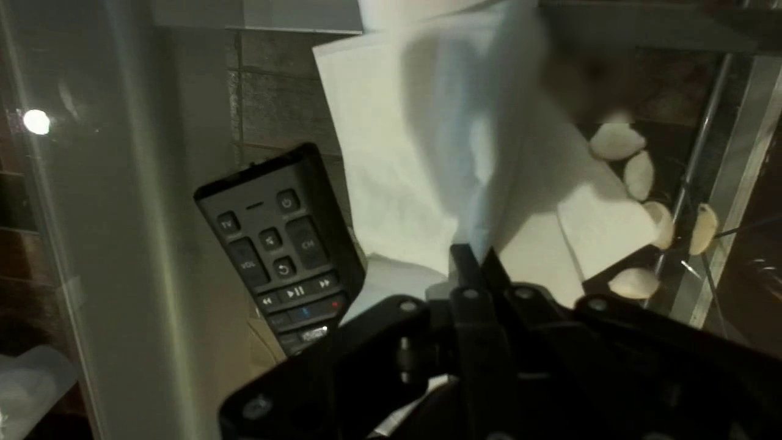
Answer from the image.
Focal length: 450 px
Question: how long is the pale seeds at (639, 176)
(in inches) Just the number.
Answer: 0.8

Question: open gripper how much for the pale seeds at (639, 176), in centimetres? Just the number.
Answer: 1.4

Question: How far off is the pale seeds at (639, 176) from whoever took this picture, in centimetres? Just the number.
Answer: 19.3

